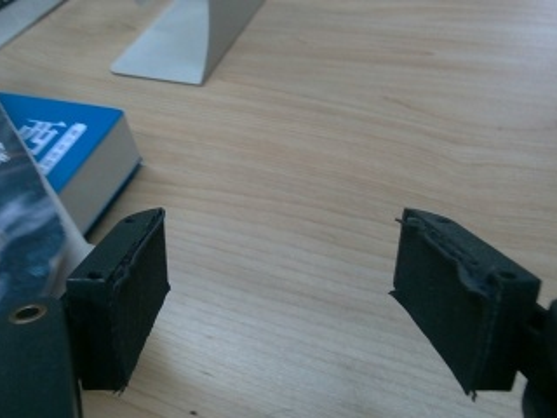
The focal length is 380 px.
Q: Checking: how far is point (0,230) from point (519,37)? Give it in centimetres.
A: 34
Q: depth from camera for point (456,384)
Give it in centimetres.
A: 15
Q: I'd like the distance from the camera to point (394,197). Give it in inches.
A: 8
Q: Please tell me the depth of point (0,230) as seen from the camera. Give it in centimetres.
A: 13
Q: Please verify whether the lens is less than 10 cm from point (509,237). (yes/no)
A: No.
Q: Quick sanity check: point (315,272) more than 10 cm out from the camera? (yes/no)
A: Yes.
